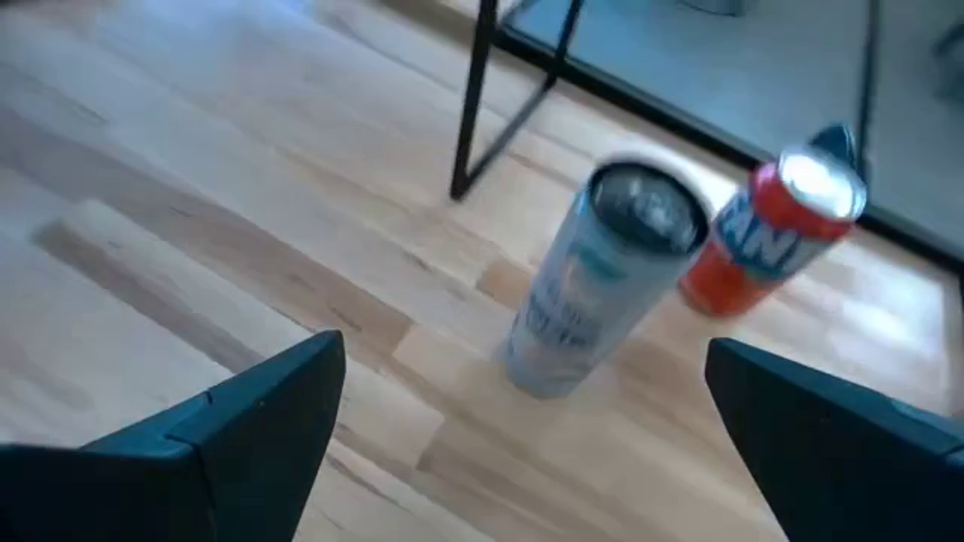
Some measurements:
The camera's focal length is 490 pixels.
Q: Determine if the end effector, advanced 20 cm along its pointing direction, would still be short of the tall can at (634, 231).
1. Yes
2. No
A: 2. No
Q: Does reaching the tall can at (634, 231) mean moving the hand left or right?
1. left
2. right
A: 2. right
